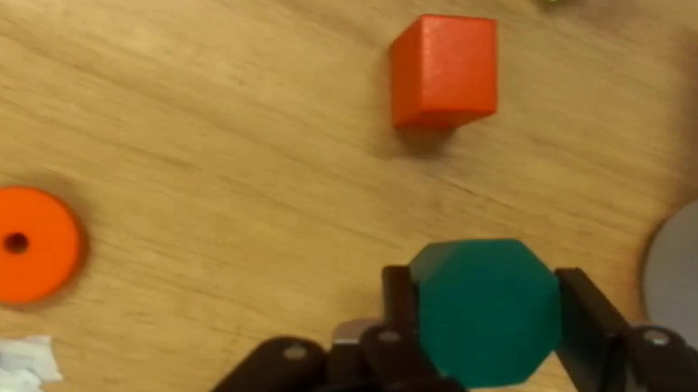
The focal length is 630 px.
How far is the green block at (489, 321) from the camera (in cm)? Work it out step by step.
Real size ~ 3.8 cm
Edges: (480, 240), (497, 386)
Size in pixels = sqrt((497 - 480)**2 + (386 - 240)**2) = 147 px
Depth = focal length * real size / size in pixels = 630 * 3.8 / 147 = 16.3 cm
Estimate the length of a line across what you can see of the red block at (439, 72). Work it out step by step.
Real size ~ 3.9 cm
Edges: (391, 72), (496, 72)
Size in pixels = 496 - 391 = 105 px
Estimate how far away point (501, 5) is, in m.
0.25
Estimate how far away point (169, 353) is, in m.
0.22
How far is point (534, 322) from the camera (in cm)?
15.8
